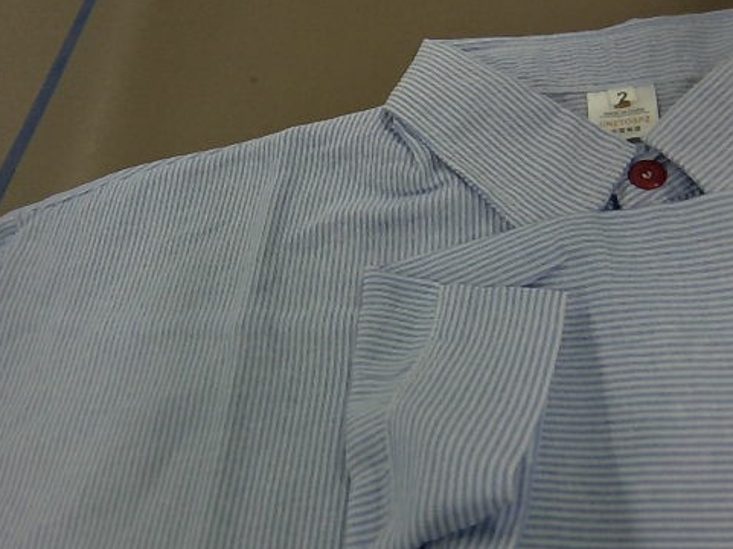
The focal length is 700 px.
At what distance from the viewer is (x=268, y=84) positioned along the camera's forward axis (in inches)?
13.13

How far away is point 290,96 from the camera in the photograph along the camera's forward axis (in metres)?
0.326

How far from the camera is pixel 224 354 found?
0.263m

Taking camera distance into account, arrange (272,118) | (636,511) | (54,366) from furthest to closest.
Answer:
1. (272,118)
2. (54,366)
3. (636,511)

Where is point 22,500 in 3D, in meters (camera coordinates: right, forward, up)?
(-0.122, 0.253, -0.080)

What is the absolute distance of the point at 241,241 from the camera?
28.8cm

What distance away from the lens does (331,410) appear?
0.245 m

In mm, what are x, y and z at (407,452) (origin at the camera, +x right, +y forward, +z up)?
(13, 216, -54)

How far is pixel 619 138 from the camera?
10.43 inches

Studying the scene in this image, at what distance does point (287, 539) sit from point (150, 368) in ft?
0.280

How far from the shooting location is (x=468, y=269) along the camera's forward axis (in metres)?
0.257

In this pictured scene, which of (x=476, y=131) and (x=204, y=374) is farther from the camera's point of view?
(x=476, y=131)

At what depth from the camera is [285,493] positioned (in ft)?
0.765

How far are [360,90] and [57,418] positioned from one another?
0.608ft

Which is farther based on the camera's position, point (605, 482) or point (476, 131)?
point (476, 131)

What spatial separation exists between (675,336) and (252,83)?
0.724ft

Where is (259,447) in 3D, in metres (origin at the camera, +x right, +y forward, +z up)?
(-0.036, 0.243, -0.059)

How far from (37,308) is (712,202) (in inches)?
10.41

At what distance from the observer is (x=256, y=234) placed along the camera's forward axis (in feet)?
0.936

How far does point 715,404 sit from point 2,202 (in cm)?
31.3

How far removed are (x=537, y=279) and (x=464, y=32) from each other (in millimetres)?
135

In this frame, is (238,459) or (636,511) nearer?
(636,511)

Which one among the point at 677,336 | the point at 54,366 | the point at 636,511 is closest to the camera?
the point at 636,511
